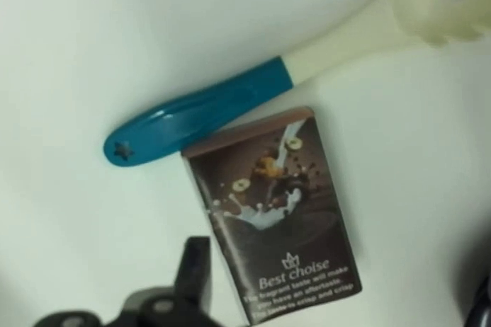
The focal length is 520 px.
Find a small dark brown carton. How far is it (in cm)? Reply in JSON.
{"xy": [257, 165], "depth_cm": 18.0}
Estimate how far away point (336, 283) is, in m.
0.199
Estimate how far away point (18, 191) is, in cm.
19.7
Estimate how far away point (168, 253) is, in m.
0.211
